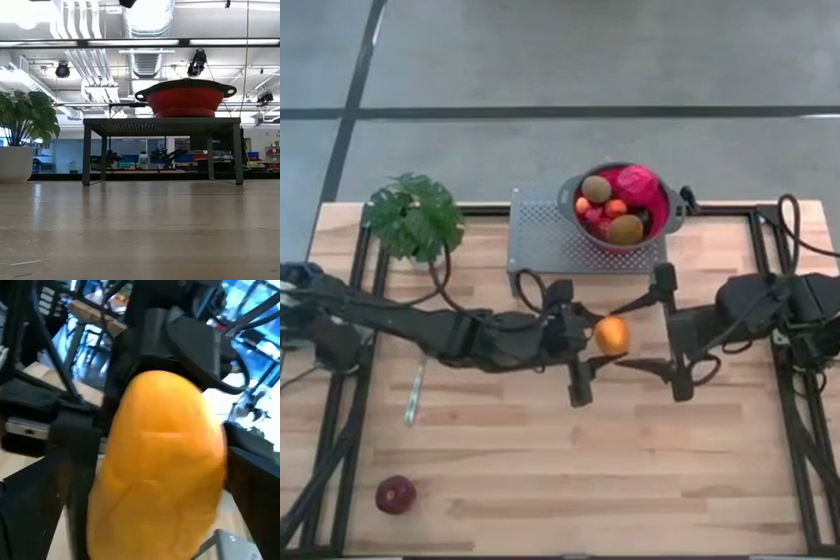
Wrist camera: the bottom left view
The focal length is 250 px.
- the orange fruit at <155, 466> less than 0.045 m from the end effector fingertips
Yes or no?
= yes
